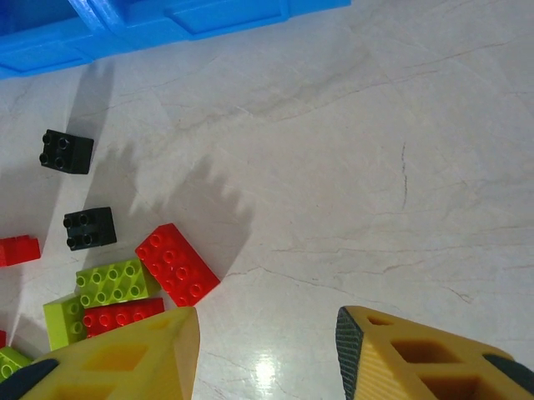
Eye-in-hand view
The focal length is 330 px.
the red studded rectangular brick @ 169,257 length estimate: 6.1 centimetres
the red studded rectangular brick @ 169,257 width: 3.6 centimetres
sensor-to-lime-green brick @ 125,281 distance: 25.9 centimetres
